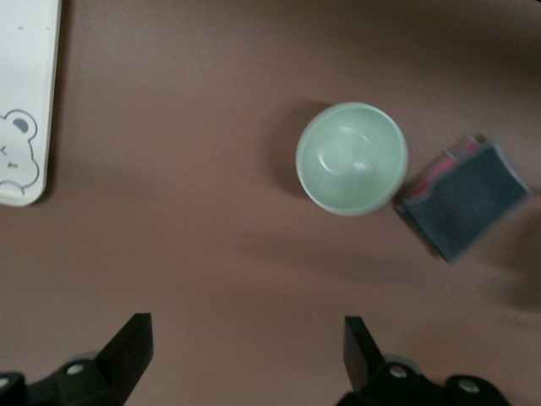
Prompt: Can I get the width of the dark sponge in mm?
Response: 144 mm

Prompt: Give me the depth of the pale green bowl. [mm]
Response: 400 mm

